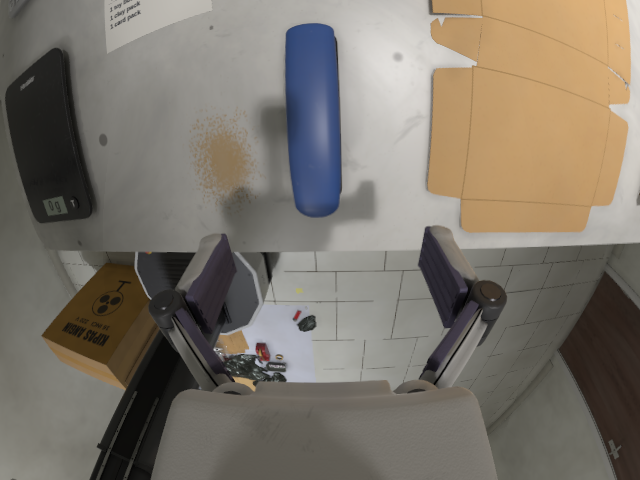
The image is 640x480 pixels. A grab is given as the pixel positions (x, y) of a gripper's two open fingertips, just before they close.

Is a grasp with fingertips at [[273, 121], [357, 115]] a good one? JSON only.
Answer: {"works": true}

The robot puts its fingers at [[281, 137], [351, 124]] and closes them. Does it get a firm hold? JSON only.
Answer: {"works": true}

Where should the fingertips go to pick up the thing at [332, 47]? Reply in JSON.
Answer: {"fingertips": [[276, 119], [354, 116]]}

